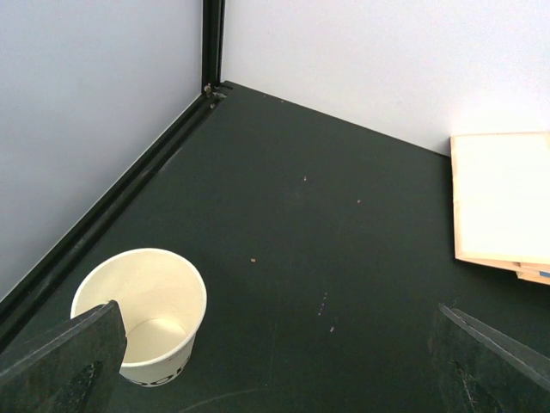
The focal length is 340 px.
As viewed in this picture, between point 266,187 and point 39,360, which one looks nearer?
point 39,360

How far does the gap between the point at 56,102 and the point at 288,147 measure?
0.321 metres

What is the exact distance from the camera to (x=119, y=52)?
1.341 feet

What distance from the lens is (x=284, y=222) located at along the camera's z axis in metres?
0.444

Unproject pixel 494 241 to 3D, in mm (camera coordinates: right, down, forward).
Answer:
(292, 43, 446)

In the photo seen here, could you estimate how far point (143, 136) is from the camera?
0.518 metres

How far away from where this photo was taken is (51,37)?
31.6cm

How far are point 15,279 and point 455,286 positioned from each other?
20.36 inches

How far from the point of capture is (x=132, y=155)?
1.665ft

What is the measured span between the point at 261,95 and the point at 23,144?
0.413 meters

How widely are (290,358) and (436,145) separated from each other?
0.492 m

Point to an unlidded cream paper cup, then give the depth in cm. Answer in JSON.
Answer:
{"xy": [142, 314], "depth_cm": 30.8}

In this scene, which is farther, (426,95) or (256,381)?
(426,95)

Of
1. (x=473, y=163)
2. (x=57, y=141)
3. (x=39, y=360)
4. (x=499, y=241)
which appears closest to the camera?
(x=39, y=360)

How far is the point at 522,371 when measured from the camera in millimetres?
60

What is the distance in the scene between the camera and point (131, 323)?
12.04 inches

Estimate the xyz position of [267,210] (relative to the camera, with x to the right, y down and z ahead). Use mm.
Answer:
(-11, 2, 453)

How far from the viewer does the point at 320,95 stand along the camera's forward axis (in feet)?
2.078
